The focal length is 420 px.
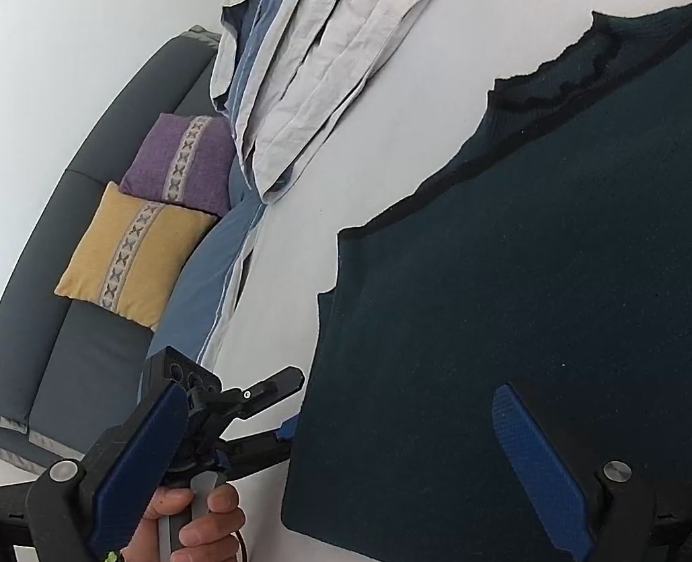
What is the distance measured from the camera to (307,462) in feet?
0.970

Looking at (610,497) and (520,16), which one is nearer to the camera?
(610,497)

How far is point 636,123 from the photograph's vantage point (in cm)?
15.5

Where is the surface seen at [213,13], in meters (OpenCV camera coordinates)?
(-0.784, -1.588, 2.028)

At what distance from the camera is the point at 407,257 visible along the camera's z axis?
0.975ft

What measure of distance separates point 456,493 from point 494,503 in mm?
24

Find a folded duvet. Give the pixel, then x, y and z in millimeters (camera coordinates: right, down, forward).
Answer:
[331, 12], at (-23, -455, 607)

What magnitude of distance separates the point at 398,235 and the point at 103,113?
1818mm

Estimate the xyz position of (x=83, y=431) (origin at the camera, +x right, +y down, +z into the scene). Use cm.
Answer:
(-85.9, 49.8, 111.7)

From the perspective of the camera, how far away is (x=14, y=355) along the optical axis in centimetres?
107.4

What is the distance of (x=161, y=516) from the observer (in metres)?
0.264

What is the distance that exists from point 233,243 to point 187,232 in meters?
0.331

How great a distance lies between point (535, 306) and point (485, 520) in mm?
99

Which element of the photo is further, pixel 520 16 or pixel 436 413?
pixel 520 16

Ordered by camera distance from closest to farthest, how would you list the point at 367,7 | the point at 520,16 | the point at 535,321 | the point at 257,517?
the point at 535,321, the point at 520,16, the point at 257,517, the point at 367,7

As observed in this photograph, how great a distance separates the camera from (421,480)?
19.5 cm

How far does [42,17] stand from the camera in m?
1.430

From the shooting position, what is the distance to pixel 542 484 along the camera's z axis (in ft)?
0.255
